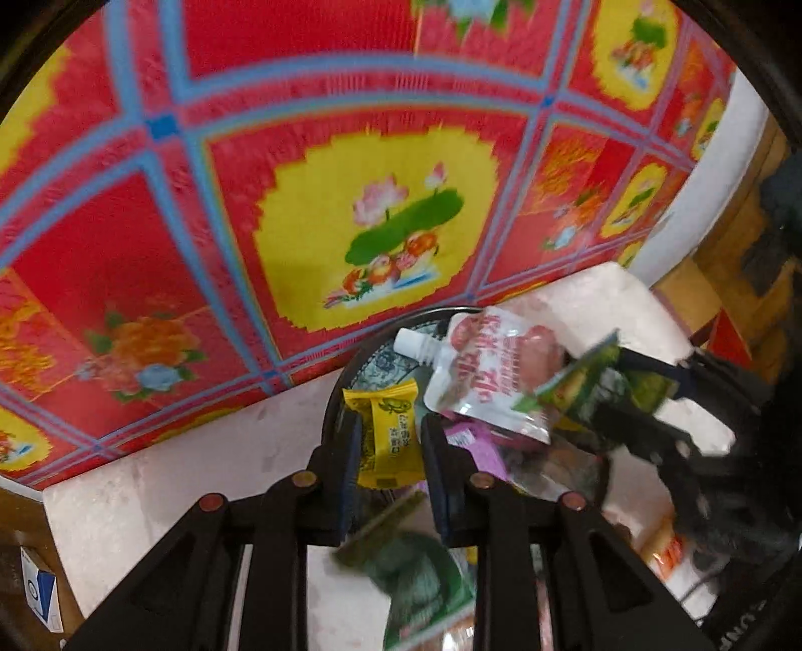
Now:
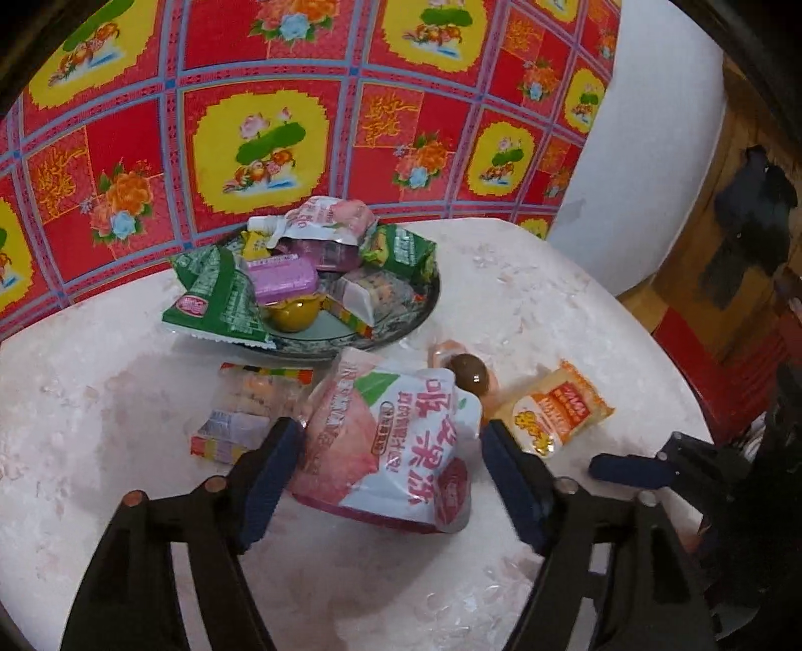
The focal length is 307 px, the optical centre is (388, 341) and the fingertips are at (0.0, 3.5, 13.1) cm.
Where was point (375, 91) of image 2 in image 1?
[563, 135]
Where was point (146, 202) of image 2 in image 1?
[189, 348]
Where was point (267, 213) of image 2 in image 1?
[389, 318]
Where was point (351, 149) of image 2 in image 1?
[512, 220]
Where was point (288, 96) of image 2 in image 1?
[448, 142]
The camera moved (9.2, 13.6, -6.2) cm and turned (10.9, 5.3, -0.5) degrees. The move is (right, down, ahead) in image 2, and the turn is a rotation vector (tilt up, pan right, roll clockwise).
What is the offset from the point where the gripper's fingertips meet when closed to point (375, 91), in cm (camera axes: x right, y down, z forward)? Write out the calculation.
Same point in image 1: (563, 135)
Lens distortion: too large to triangulate
Depth: about 20.2 cm
Right of the camera: about -1.1 cm
Down from the camera: about -21.8 cm
From the fingertips = (right, down, depth) - fingertips = (-1.1, -21.8, 20.2) - (0.0, 3.5, 13.1) = (-1.1, -25.3, 7.1) cm
Between the fingers? no
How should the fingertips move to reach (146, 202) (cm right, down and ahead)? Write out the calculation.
Same point in image 1: (189, 348)
Lens distortion: too large to triangulate
Depth: about 17.1 cm
Right of the camera: about -19.5 cm
Down from the camera: about -11.2 cm
From the fingertips = (right, down, depth) - fingertips = (-19.5, -11.2, 17.1) - (0.0, 3.5, 13.1) = (-19.5, -14.7, 4.0) cm
Between the fingers? no
